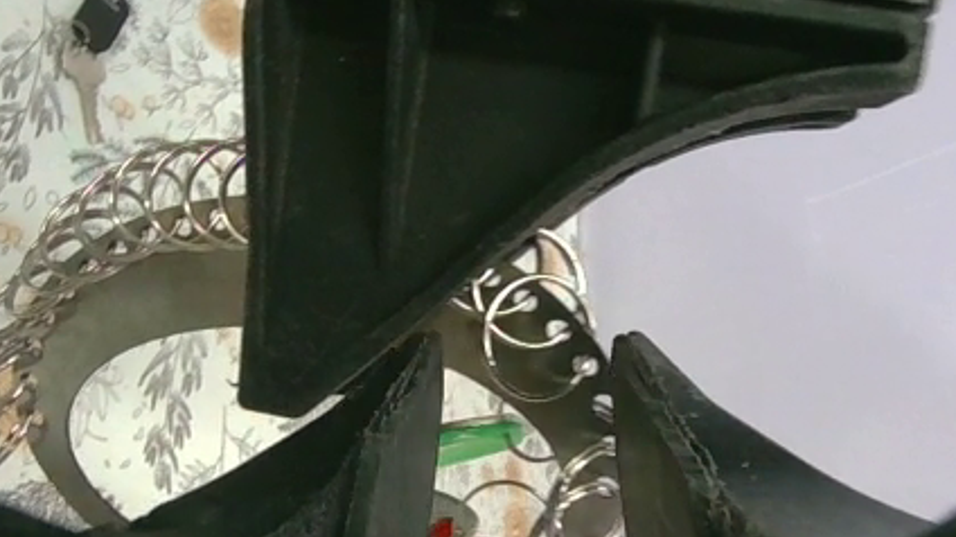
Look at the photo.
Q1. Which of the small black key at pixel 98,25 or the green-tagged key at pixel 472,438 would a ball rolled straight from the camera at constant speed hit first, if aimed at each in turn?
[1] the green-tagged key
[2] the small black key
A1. 1

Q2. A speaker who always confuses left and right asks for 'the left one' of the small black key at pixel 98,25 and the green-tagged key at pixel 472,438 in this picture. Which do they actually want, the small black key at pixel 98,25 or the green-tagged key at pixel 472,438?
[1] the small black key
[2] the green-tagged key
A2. 2

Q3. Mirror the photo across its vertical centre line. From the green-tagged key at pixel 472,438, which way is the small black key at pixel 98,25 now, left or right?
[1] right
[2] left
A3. 1

